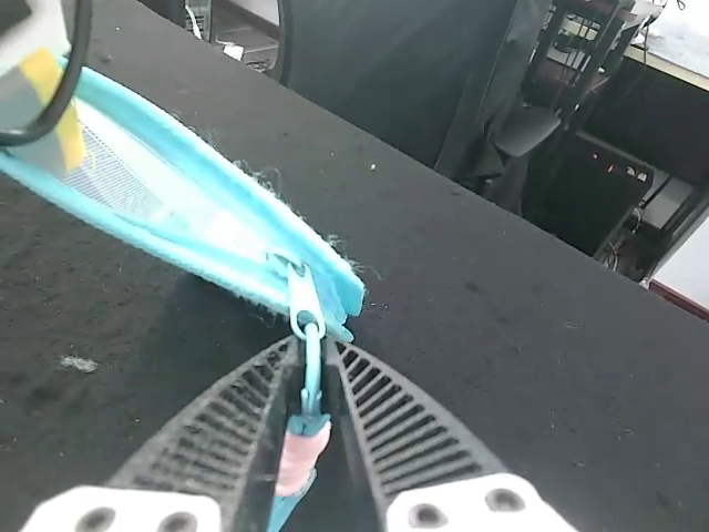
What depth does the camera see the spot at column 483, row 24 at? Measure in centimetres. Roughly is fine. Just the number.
61
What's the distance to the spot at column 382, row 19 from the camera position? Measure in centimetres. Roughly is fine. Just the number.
65
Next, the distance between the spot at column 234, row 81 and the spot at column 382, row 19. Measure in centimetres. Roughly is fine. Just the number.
25
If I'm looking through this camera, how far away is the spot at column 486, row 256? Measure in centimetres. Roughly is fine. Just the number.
40
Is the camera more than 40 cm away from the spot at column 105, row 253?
No
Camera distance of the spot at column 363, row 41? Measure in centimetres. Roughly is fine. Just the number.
67
